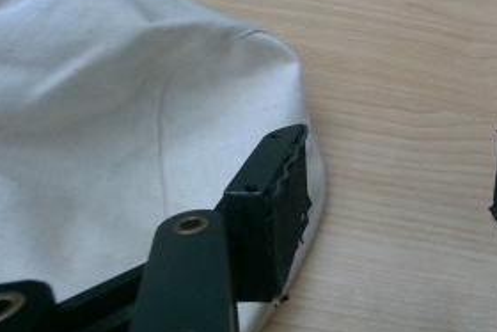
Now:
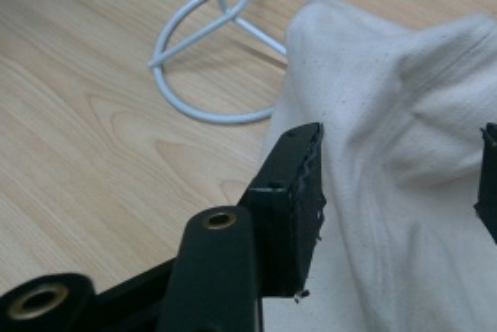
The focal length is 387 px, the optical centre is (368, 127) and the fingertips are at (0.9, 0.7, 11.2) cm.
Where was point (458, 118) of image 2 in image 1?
[0, 39]
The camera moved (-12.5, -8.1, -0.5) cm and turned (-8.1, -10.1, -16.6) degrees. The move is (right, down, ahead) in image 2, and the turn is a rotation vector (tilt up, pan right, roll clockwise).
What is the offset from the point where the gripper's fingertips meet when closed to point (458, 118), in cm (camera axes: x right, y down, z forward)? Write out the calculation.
Match in image 1: (0, 39)
Lens distortion: small
Without the rotation = (0, 39) rotated by (8.1, 10.1, 16.6) degrees = (138, -91)
Parallax in x = 138 - 458 = -320 px
Pixels from centre = 138 - 368 = -230 px
Depth = (focal length · move right - pixels from centre · move ahead) / parallax = (387 · (-12.5) - (-230) · (-0.5)) / (-320) = (-4837.5 - 115) / (-320) = -4952.5 / (-320) = 15.5 cm
Right of the camera = (x - centre x) · depth / focal length = (458 - 368) · 15.5 / 387 = 3.6 cm
Down from the camera = (y - centre y) · depth / focal length = (118 - 127) · 15.5 / 387 = -0.4 cm
From the fingertips = (right, down, depth) - fingertips = (3.6, -0.4, 15.5) - (0.9, 0.7, 11.2) = (2.7, -1.1, 4.3) cm
Between the fingers? no
